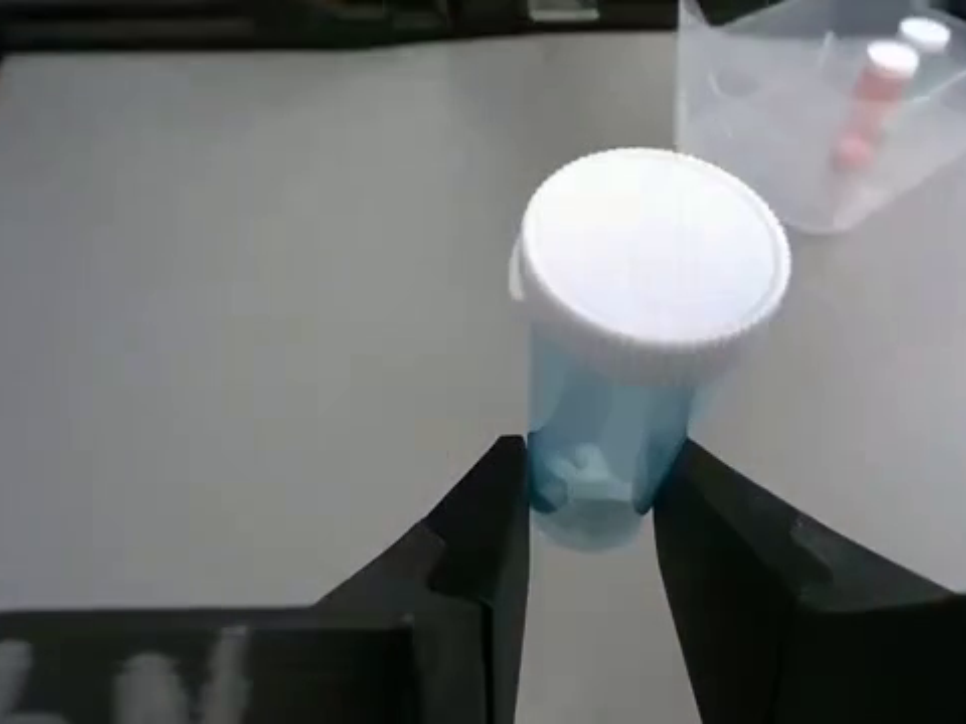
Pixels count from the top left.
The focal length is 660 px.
Question: will need to grip the white cap at (653, 262), how wide is it
a: 0.023 meters
b: 0.063 meters
c: 0.038 meters
Answer: a

